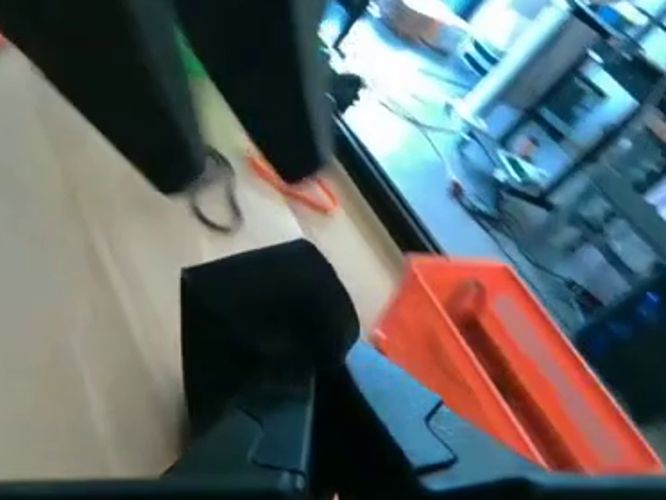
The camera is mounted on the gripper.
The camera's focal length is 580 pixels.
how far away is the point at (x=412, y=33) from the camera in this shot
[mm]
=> About 4749 mm from the camera.
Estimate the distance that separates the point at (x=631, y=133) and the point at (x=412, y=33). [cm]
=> Approximately 216.8 cm.
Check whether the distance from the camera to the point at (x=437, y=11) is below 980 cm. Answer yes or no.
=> Yes.
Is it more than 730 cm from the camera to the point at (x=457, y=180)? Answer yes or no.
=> No.
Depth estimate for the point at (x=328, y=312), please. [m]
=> I'd say 0.097 m.
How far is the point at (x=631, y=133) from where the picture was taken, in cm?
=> The camera is 313.5 cm from the point at (x=631, y=133).
